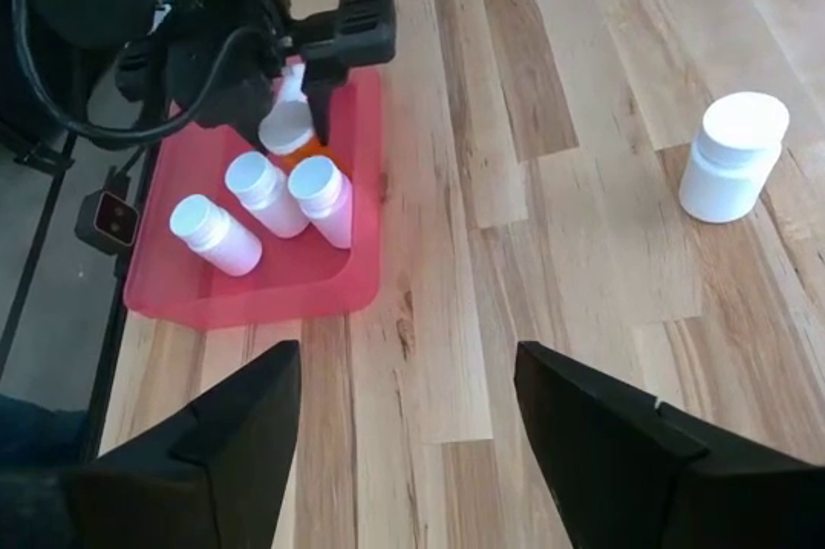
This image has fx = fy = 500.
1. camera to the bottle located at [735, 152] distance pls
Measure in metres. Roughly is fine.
0.24
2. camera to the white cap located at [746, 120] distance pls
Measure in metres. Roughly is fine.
0.25
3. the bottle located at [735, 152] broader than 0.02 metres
yes
